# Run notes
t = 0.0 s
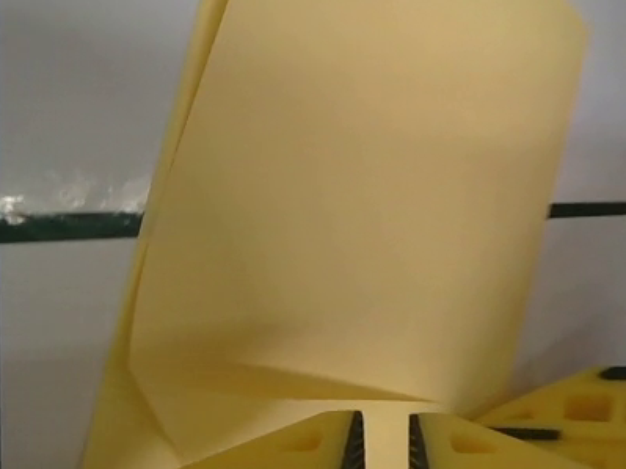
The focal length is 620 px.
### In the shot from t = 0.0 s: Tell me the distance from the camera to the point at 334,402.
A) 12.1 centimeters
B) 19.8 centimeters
A)

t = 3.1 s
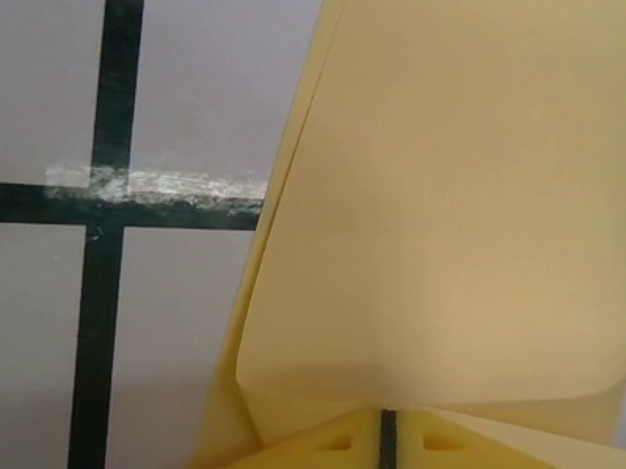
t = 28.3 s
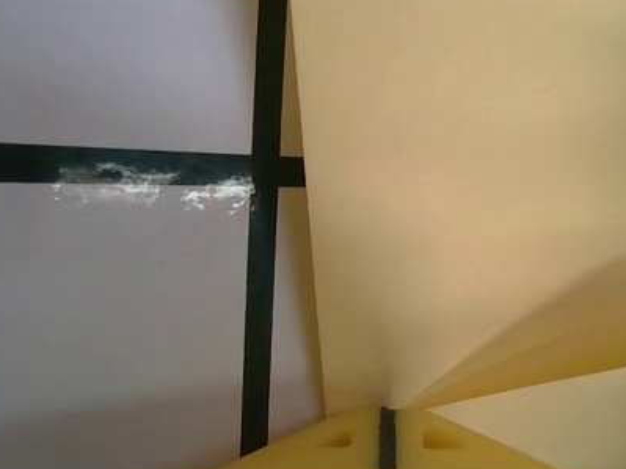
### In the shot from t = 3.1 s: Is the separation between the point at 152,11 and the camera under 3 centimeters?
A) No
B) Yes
A)

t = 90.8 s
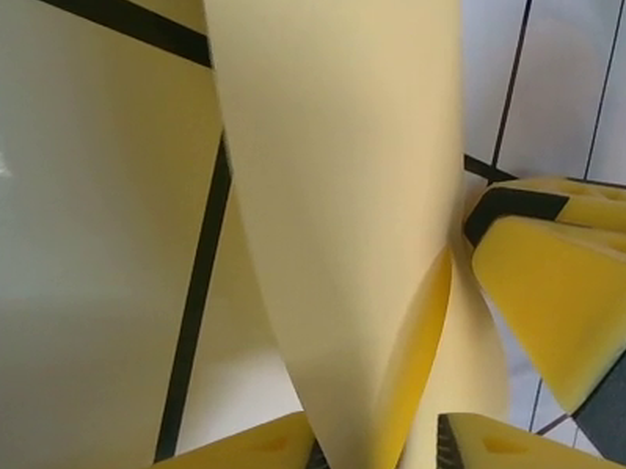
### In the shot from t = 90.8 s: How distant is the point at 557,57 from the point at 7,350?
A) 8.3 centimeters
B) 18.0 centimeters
B)

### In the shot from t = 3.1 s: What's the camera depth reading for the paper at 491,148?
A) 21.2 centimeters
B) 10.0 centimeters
B)

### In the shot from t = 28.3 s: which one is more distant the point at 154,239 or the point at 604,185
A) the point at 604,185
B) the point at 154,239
A)

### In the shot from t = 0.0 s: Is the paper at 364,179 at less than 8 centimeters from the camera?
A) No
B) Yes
A)

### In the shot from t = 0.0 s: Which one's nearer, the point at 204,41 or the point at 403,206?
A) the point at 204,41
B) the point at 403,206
A)

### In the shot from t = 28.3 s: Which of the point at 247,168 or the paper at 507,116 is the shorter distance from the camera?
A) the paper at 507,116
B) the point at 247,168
B)

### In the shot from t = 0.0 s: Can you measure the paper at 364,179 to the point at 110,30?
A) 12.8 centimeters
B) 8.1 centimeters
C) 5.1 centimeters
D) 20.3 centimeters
C)

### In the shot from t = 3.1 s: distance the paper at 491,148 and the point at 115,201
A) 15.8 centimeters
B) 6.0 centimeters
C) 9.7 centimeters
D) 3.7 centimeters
B)

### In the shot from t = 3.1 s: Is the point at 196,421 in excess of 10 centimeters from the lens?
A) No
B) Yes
A)

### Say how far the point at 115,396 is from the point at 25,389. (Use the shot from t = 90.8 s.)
1.3 centimeters

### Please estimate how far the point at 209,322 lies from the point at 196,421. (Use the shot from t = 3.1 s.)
1.3 centimeters

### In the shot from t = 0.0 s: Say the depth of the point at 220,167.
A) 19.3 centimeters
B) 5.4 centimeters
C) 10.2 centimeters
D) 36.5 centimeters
C)

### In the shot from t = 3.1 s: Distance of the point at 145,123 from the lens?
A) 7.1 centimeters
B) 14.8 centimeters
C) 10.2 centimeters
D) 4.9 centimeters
A)

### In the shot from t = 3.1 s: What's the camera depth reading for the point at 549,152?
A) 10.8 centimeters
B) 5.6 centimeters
A)

